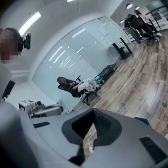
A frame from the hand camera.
Q: The office chair near (74, 93) is less than 3 m from camera, true?
A: yes
Q: Estimate depth: the surface at (93, 88). Answer in metres.
A: About 1.56 m from the camera.
Q: How far does the camera sit from the surface at (100, 82), in metres?
A: Depth: 1.52 m.
Q: Find the distance between the surface at (82, 54) and the camera. Answer in metres.
A: I'd estimate 1.86 m.
Q: please estimate depth for the surface at (118, 53)
Answer in metres.
A: It's 1.91 m away.
Q: what is distance of the surface at (128, 52) to the camera
Answer in metres.
A: Its depth is about 1.37 m.
Q: Tell me if the surface at (56, 50) is nearer to the camera than 3 m.
A: yes
